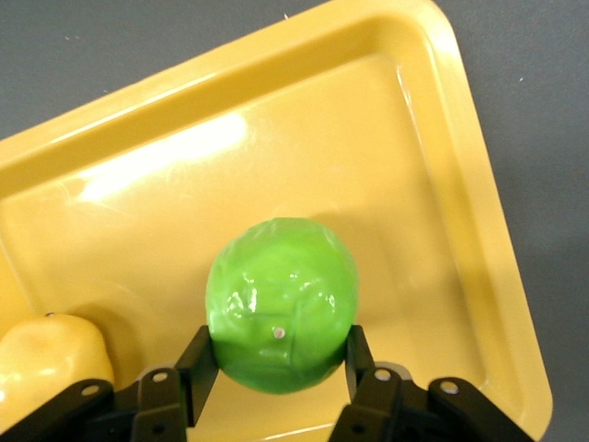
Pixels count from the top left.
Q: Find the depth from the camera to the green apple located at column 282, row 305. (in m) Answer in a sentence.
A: The distance between the lens and the green apple located at column 282, row 305 is 0.127 meters.
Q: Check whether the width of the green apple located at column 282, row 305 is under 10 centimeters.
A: Yes.
